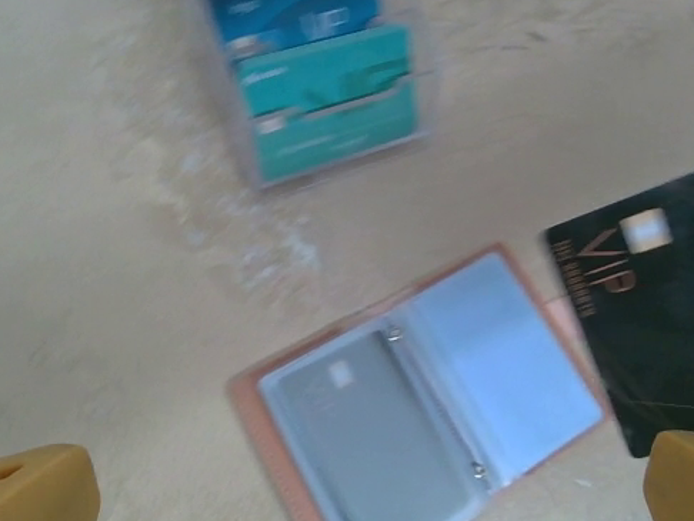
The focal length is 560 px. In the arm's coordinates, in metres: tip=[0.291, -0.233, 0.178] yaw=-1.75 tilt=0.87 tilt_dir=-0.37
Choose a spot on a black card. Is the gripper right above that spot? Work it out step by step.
Black card: at (680, 296)
Going straight down, the gripper lands at: (282, 475)
Gap right in the image ≈ 0.098 m
Gap up in the image ≈ 0.045 m
Image right, in the arm's axes = (cos(yaw), sin(yaw)) = (cos(-1.75), sin(-1.75)) = (-0.178, -0.984)
Image up, in the arm's axes = (-sin(yaw), cos(yaw)) = (0.984, -0.178)
Move = gap right × image right + gap up × image up = 0.098 × (-0.178, -0.984) + 0.045 × (0.984, -0.178) = (0.027, -0.104) m
Target = tip + move = (0.291, -0.233) + (0.027, -0.104) = (0.318, -0.337) m
Distance to move = √(0.027² + (-0.104)²) = 0.107 m
Lined up (within 0.02 m)? 0.107 ≥ 0.02, so no
